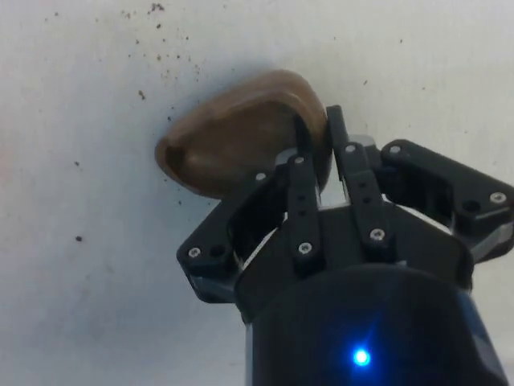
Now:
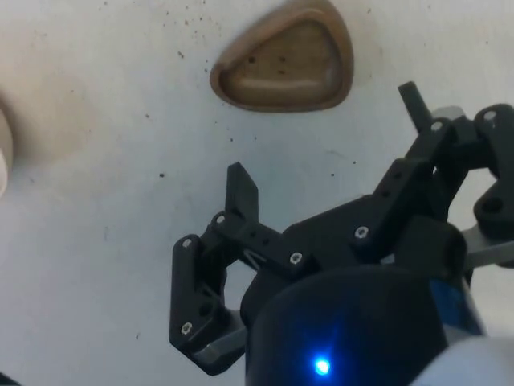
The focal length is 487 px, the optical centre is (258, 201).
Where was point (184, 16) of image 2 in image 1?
[158, 50]
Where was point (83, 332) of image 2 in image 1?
out of view
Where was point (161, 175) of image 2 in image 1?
[78, 239]
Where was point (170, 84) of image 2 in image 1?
[119, 128]
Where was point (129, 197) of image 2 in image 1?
[24, 263]
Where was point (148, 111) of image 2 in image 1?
[80, 158]
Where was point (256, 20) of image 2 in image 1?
[244, 70]
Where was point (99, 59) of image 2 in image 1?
[27, 83]
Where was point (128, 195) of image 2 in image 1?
[23, 261]
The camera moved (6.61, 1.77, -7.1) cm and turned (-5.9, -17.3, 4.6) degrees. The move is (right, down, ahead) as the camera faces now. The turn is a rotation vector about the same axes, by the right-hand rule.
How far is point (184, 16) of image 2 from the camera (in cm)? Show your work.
Same point in image 1: (158, 50)
Lens distortion: small
Corrected for the turn = (158, 50) rotated by (5.9, 17.3, -4.6) degrees = (292, -1)
Disparity in x = 292 - 184 = 108 px
Pixels from centre = 292 - 258 = 34 px
Depth = (focal length * move right - pixels from centre * move ahead) / disparity = (487 * 6.61 - 34 * (-7.1)) / 108 = (3219.07 - (-241.4)) / 108 = 3460.47 / 108 = 32.0 cm
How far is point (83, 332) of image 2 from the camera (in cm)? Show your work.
Same point in image 1: out of view, so can't triangulate
Depth by eye: about 59.2 cm
